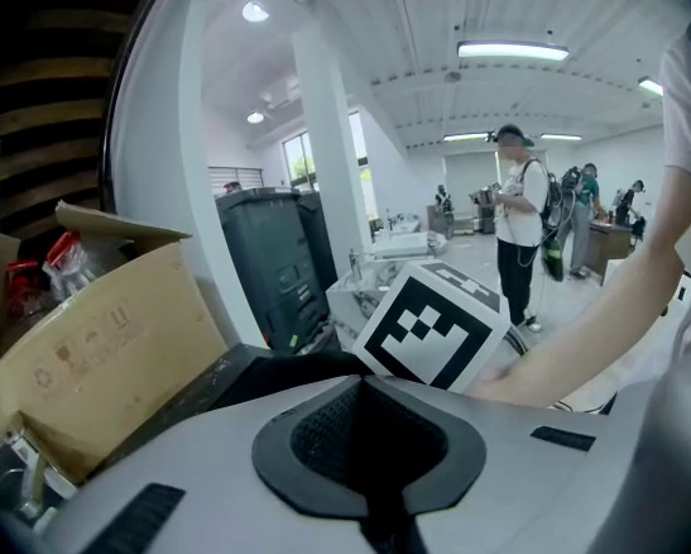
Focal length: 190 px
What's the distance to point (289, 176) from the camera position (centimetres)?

579.4 centimetres

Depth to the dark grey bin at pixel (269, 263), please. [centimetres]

95.3 centimetres

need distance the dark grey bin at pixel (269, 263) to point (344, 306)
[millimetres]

451 millimetres

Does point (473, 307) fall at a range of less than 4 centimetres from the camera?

No

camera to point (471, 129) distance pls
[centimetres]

307.1 centimetres

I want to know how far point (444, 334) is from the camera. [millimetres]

87 millimetres

